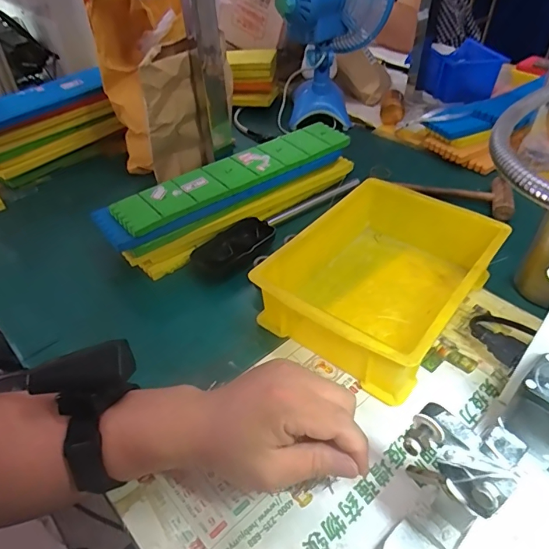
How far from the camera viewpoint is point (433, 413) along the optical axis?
256 millimetres

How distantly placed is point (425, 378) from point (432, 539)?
154mm

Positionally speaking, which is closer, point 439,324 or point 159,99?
point 439,324

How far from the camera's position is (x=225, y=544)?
1.062 feet

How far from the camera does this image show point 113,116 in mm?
751

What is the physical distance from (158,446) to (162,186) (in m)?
0.340

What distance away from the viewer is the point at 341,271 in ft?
1.732

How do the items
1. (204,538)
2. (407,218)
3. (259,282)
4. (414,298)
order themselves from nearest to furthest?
(204,538)
(259,282)
(414,298)
(407,218)

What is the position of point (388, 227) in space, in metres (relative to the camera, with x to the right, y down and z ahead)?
(0.146, -0.061, 0.567)

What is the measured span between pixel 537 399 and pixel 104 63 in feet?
2.154

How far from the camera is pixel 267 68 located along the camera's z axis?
0.839 meters

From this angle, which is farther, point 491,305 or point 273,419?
point 491,305

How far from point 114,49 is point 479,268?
0.575 m

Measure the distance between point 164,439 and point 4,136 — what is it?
1.784ft

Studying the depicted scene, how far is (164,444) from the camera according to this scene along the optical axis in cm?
30.3

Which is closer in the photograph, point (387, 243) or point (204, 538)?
point (204, 538)

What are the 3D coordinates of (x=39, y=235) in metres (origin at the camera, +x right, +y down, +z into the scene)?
(-0.312, -0.051, 0.587)

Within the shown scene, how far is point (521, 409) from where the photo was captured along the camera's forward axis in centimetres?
30.8

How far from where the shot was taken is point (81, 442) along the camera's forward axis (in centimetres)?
31.6

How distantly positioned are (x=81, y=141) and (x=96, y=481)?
592mm

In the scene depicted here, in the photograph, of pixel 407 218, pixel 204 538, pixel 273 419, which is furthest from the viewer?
pixel 407 218

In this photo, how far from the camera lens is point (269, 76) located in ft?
2.768

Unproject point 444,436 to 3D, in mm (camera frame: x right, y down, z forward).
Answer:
(96, 91, 249)
